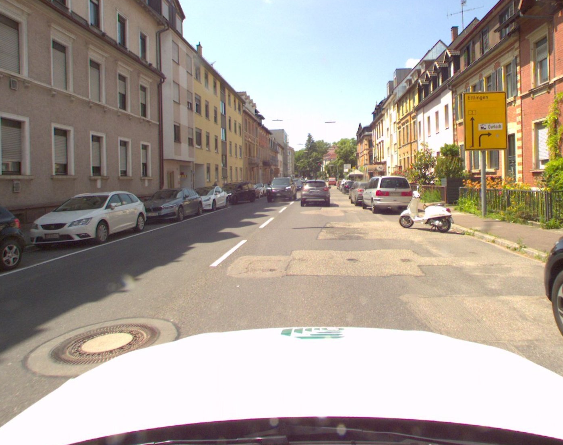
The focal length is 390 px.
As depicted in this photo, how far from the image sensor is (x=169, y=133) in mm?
25038

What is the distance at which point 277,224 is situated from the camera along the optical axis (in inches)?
560

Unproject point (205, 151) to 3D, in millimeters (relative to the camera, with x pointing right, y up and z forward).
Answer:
(-6534, 6203, 34074)

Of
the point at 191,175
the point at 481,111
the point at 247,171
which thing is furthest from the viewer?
the point at 247,171

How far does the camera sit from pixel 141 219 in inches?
550

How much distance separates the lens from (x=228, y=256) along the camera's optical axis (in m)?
8.30

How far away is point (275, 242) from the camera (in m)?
10.2

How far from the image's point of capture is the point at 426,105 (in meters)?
31.7

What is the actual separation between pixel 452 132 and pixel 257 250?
21334 mm

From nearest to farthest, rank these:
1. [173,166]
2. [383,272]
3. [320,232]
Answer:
1. [383,272]
2. [320,232]
3. [173,166]

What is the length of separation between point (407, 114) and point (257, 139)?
90.6 feet

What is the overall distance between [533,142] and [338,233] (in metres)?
10.2

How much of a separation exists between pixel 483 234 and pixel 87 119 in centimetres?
1615

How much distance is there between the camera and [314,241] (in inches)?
396

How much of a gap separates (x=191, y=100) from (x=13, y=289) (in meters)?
24.5

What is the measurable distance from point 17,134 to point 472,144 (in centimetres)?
1563

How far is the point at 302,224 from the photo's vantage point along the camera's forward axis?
14144mm

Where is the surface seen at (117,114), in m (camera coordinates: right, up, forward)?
(-8.10, 5.35, 19.53)

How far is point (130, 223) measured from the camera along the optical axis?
13.1 m

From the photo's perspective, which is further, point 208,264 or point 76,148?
point 76,148

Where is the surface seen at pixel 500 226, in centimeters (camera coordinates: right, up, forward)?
(654, -10, 1131)

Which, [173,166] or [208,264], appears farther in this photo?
[173,166]

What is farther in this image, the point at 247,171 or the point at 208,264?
the point at 247,171
